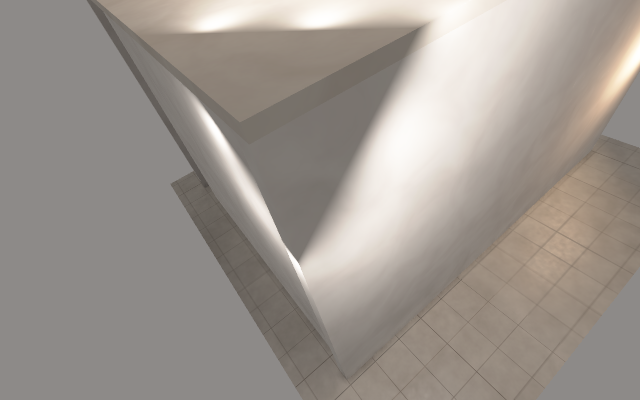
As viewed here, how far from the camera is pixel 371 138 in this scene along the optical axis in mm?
1130

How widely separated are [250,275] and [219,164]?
1.968 metres

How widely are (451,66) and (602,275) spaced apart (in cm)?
313.0

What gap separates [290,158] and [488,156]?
1.517 m

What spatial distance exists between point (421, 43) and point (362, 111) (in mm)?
295

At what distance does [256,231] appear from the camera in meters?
2.510

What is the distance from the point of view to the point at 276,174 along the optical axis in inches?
37.12

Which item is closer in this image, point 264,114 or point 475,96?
point 264,114

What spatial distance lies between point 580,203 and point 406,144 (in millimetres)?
3491

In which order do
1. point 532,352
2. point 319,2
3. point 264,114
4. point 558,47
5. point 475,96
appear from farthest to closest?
point 532,352, point 558,47, point 475,96, point 319,2, point 264,114

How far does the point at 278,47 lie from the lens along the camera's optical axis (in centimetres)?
105.4

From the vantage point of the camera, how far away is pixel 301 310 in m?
3.266

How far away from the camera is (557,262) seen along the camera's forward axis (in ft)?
10.374

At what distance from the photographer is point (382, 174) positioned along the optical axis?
1305 mm

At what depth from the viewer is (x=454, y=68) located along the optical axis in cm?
121.0

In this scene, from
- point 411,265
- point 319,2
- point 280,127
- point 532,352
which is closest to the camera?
point 280,127

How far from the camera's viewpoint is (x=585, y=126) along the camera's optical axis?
3114 millimetres

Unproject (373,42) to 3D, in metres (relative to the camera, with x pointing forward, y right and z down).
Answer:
(0.958, 0.165, -0.485)

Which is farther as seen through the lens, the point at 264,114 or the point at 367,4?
the point at 367,4

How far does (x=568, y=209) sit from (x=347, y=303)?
3.215m

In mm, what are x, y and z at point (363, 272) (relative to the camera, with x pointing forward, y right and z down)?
(1726, 241, 402)

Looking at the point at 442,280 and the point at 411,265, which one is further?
the point at 442,280

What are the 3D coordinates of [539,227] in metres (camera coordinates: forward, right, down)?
(3.454, 2.438, 0.305)
